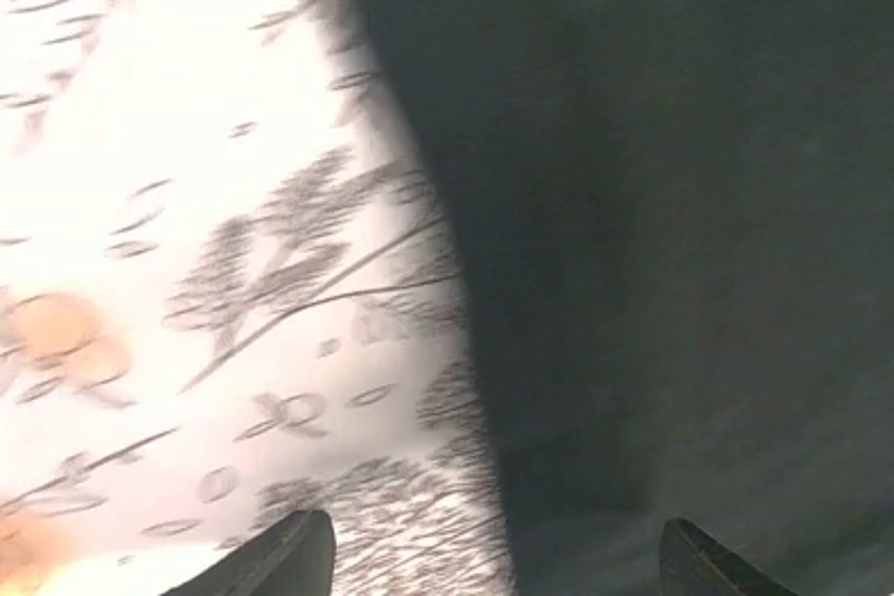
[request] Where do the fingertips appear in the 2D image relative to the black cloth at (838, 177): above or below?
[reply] In the 2D image, the fingertips are below the black cloth at (838, 177).
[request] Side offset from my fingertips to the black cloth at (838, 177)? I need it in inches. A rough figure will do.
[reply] Taken left-right from the claw, the black cloth at (838, 177) is located 2 in to the right.
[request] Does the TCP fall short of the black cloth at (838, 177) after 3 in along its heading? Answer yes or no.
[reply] No
